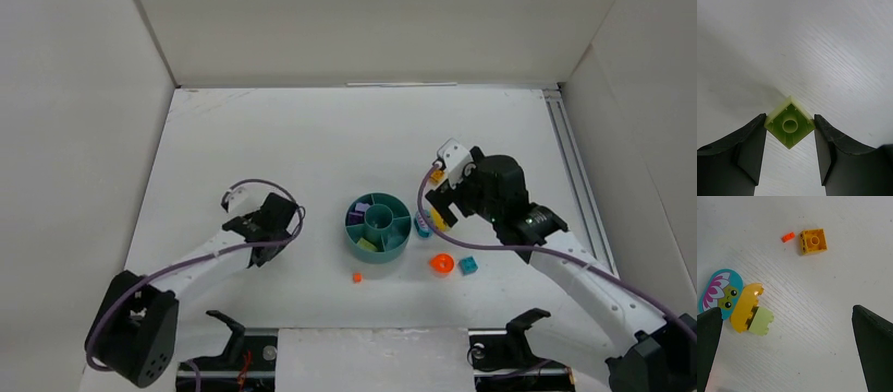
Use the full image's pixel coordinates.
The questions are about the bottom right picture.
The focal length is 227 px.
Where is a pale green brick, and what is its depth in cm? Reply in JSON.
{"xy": [762, 320], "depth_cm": 27.0}
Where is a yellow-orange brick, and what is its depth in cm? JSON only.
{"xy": [813, 242], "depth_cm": 32.2}
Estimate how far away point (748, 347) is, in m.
0.29
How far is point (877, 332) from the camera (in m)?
0.10
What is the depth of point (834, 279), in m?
0.34
